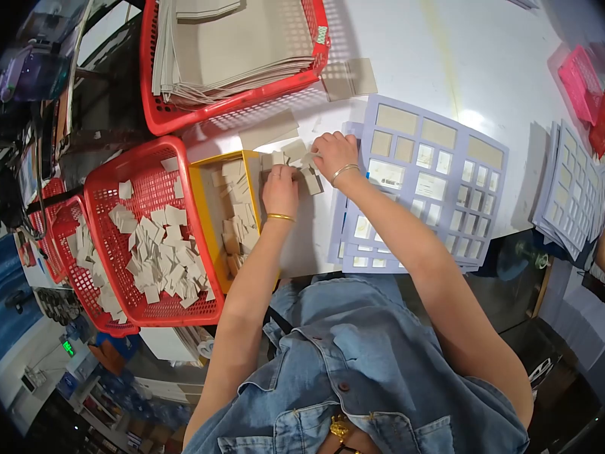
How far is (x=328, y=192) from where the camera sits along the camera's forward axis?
546mm

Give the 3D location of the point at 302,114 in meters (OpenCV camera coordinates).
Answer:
(-0.001, -0.262, 0.501)

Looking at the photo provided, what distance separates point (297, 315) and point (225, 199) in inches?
13.01

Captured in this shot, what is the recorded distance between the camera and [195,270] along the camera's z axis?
592mm

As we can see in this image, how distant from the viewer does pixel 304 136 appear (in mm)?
515

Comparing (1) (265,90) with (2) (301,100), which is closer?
(1) (265,90)

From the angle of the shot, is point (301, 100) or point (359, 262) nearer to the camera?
point (301, 100)

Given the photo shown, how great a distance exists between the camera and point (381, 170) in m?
0.488

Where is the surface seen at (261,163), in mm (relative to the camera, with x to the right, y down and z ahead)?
(-100, -151, 537)

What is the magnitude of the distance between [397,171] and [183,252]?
582 millimetres

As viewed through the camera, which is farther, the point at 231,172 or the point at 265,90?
the point at 231,172

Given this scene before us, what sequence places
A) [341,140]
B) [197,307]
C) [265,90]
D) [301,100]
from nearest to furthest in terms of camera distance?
[265,90], [341,140], [301,100], [197,307]

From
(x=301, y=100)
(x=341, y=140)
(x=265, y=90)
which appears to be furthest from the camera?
(x=301, y=100)

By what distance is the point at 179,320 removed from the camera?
51.9 centimetres

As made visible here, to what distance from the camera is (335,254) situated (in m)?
0.578

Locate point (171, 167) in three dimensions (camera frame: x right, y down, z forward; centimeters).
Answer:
(-36.1, -16.2, 55.3)

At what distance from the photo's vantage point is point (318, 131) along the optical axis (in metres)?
0.510

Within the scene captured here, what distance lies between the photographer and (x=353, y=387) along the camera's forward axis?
21.0cm

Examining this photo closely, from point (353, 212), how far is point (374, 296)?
196mm

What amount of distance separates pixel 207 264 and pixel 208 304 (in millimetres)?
160

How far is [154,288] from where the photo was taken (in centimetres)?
58.4

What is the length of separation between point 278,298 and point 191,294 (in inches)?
10.03

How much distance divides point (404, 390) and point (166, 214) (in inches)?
25.76
